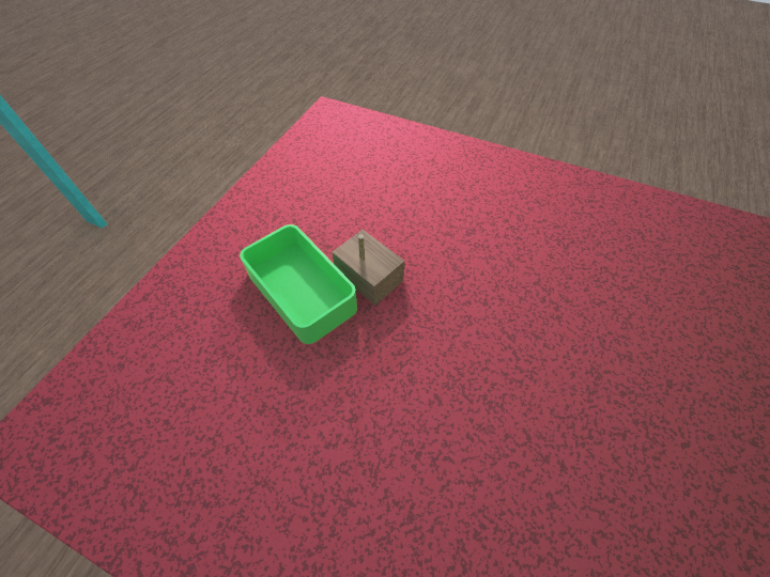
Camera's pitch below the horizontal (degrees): 56
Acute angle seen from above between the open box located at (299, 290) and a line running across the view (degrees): 50
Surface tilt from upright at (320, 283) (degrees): 90
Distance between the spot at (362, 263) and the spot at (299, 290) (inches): 4.6
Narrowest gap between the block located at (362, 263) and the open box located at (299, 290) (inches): 0.4
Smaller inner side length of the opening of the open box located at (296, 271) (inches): 3.8
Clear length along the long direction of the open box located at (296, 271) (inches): 6.9
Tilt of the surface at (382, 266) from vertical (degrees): 90
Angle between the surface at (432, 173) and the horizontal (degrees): 0
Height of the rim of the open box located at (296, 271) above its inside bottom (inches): 1.9
